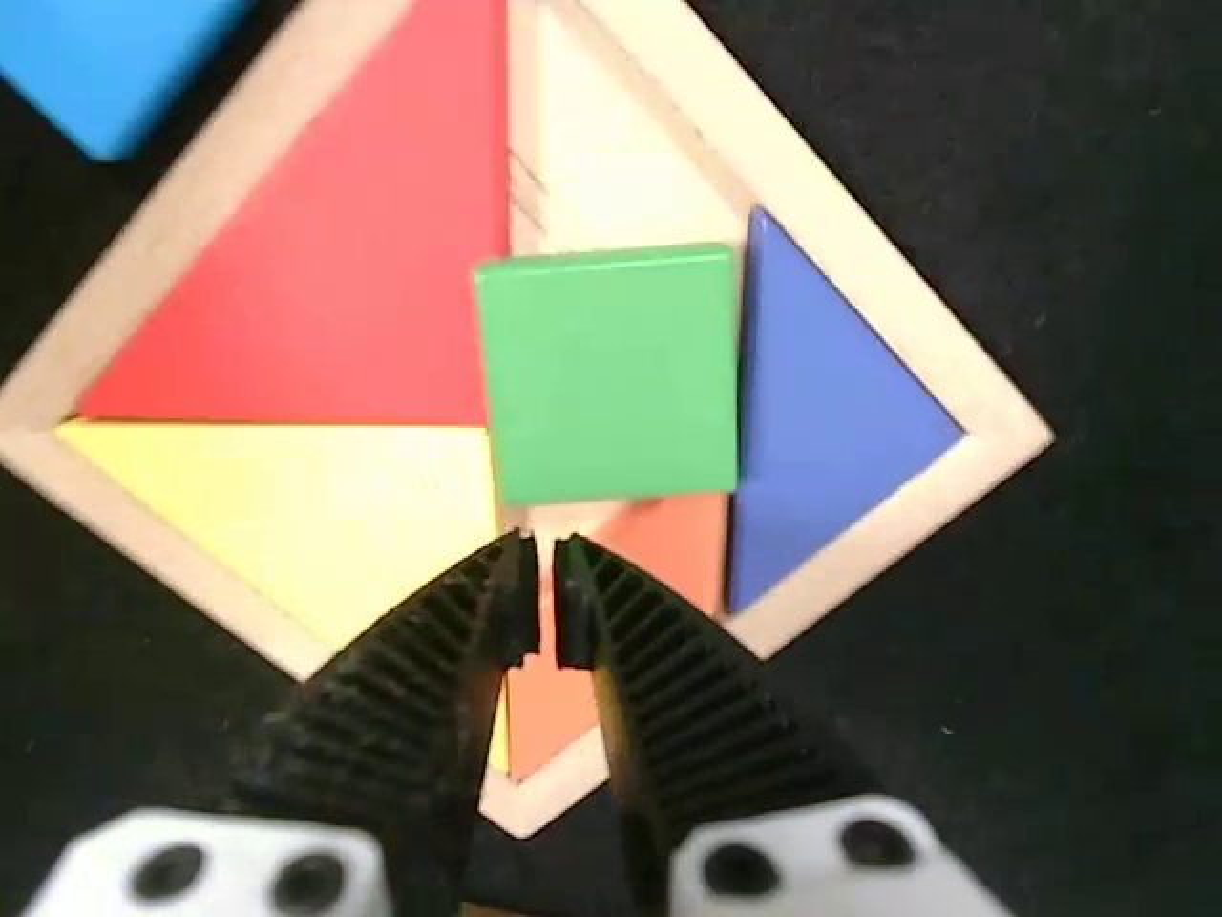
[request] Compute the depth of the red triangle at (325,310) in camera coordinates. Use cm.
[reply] 12.9
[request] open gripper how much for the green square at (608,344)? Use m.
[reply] 0.037
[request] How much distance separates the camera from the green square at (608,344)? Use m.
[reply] 0.125
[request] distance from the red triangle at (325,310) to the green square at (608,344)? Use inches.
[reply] 1.7
